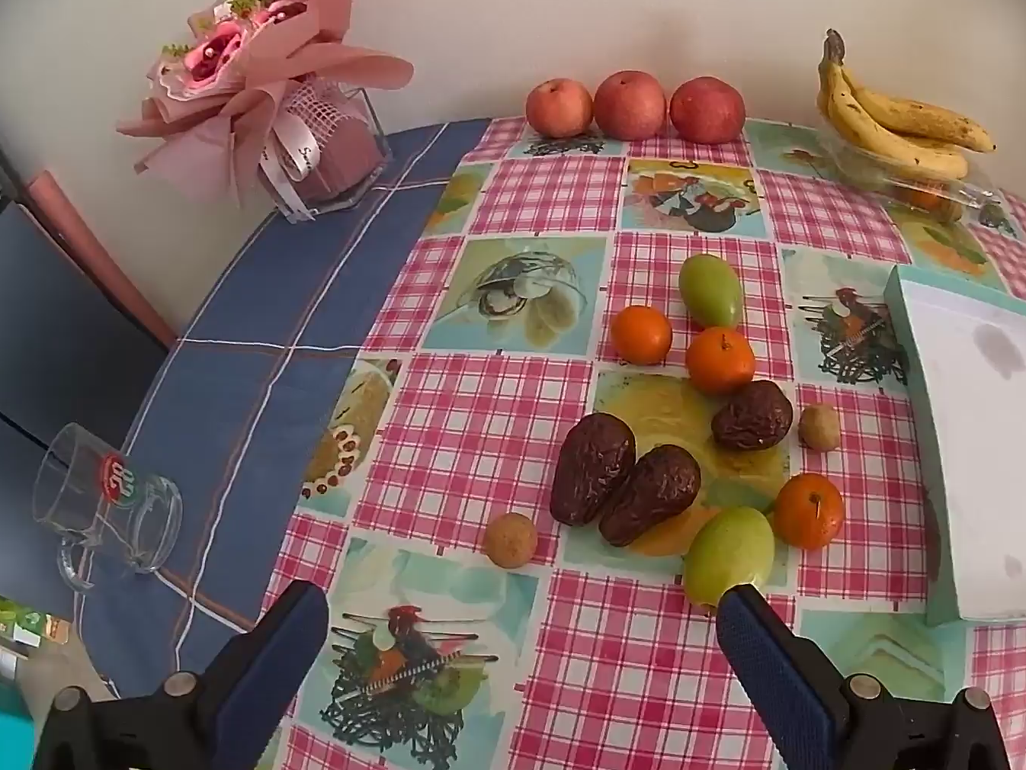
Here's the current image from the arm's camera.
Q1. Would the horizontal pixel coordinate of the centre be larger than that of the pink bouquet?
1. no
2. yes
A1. 2

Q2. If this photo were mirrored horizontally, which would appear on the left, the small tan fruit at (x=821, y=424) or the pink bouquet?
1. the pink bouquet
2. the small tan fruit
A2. 2

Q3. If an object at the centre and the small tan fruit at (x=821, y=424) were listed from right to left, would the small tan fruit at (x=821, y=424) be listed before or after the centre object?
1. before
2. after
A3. 1

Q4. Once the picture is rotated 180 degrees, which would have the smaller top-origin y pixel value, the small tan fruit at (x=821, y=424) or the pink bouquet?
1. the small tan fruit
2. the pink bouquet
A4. 1

